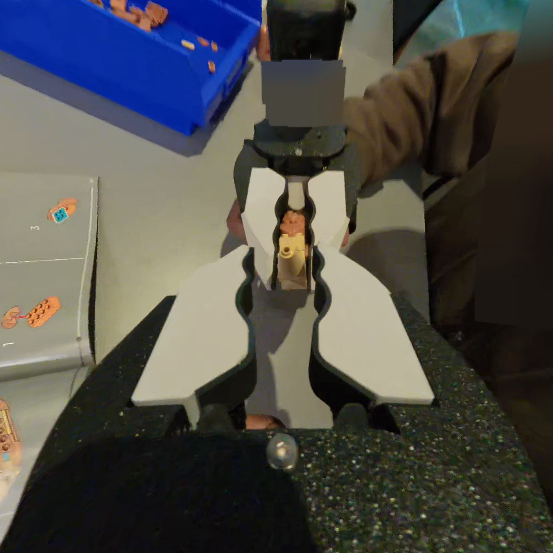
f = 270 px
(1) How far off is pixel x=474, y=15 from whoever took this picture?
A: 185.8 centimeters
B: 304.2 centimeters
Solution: B
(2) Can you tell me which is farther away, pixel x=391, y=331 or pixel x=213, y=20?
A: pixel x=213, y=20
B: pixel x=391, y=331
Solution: A
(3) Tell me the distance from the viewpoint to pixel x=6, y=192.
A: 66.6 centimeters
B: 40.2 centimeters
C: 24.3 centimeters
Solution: C
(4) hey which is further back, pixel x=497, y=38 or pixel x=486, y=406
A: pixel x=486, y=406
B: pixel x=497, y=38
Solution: B
